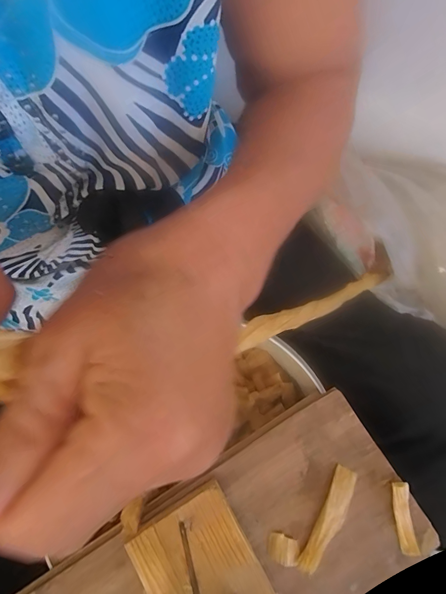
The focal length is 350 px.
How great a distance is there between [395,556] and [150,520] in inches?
8.46

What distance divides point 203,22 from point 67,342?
151mm

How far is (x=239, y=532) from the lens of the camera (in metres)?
0.29

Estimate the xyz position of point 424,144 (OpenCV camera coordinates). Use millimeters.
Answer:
(268, -202, 466)

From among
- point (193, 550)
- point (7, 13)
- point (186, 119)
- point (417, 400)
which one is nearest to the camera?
point (7, 13)

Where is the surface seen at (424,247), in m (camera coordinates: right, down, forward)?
(0.214, -0.053, 0.372)

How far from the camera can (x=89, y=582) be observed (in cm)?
29.9

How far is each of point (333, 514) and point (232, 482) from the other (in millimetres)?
90

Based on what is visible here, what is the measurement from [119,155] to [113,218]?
0.04 meters

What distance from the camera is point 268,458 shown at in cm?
32.5

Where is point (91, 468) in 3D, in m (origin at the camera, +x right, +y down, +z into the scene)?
(-0.032, 0.042, 0.085)

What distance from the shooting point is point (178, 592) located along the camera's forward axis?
28.0 centimetres

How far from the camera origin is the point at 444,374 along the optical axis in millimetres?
352

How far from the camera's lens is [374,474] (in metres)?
0.32

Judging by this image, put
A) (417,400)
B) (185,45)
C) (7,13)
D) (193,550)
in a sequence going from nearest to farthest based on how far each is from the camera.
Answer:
(7,13) < (185,45) < (193,550) < (417,400)

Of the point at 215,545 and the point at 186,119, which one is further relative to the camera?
the point at 215,545

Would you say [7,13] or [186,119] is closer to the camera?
[7,13]

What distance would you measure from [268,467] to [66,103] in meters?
0.31

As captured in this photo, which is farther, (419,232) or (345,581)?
(419,232)

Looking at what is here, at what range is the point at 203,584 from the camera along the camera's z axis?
281mm

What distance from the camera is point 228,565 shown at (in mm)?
286

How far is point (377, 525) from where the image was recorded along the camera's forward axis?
0.31 meters

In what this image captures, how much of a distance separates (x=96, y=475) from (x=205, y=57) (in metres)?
0.18
